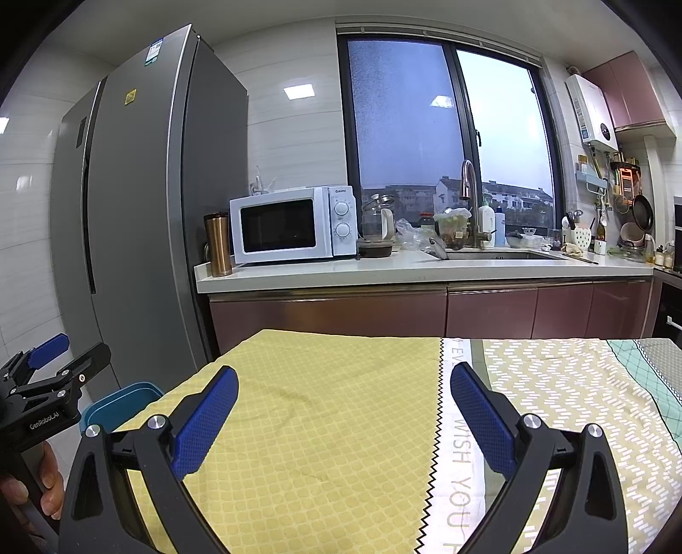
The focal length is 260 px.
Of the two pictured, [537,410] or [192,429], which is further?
[537,410]

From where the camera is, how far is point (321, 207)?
83.1cm

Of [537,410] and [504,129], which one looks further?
[504,129]

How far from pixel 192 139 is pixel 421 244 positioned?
996 millimetres

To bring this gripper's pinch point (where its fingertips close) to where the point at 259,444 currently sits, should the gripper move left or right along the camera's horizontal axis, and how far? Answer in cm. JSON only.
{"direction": "left", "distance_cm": 8.8}

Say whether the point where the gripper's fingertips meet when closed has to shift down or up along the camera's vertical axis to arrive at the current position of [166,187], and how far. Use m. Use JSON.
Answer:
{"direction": "up", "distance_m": 0.342}

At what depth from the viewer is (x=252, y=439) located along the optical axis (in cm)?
24.0

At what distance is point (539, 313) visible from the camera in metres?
0.697

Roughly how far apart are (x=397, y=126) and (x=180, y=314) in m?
1.349

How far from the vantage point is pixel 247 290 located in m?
0.730

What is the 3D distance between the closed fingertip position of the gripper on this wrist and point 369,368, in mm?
260

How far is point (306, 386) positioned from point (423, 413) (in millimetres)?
157

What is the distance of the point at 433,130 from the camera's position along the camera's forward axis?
3.872 feet

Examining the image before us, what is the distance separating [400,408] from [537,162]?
72.50 inches

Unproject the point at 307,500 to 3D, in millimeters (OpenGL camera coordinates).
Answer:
(-30, -172, -169)

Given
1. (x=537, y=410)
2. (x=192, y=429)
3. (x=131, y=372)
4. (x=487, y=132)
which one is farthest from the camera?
(x=487, y=132)

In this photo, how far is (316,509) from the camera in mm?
160

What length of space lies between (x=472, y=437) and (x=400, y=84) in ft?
5.326

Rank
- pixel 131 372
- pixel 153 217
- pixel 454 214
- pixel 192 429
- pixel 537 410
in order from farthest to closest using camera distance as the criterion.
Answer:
1. pixel 454 214
2. pixel 131 372
3. pixel 153 217
4. pixel 537 410
5. pixel 192 429

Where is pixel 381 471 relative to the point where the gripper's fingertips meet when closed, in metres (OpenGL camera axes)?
(0.034, -0.124, -0.068)

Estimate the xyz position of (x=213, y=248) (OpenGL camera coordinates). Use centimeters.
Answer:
(-40.9, 14.8, -74.7)

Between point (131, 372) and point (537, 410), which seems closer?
point (537, 410)

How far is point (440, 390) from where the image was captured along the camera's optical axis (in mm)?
310

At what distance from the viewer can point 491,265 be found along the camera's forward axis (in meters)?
0.690

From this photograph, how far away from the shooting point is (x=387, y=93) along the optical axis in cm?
112.6

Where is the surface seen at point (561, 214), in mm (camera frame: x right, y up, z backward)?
(1486, 546, -1252)

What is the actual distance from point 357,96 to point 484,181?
87.0 centimetres
